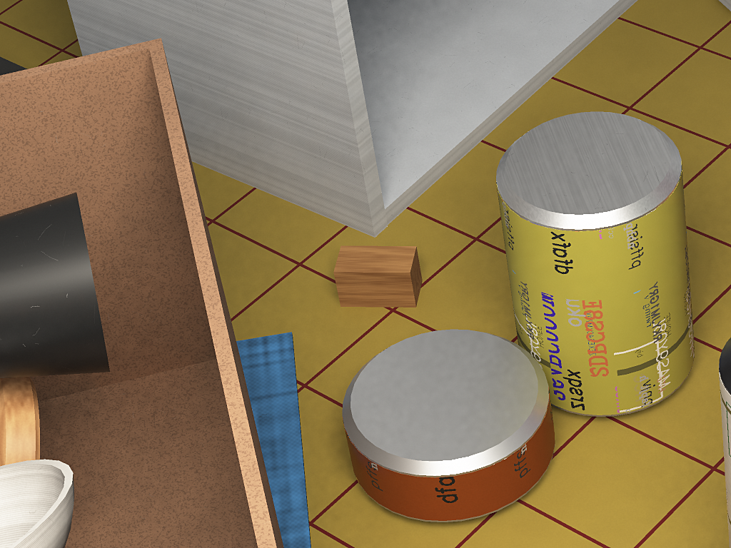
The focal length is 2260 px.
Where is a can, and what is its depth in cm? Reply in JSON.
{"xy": [449, 425], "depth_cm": 90.3}
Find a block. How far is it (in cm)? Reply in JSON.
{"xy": [378, 276], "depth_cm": 100.5}
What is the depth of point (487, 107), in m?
1.103
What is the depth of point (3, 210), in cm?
92.6
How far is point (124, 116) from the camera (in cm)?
90.9
